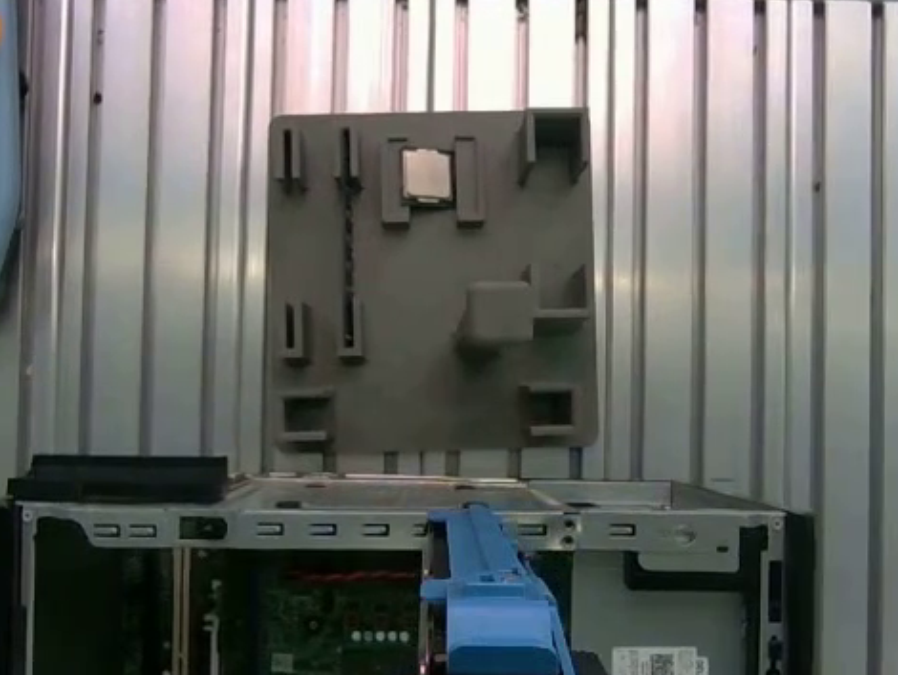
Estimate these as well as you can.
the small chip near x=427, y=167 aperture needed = 32 millimeters
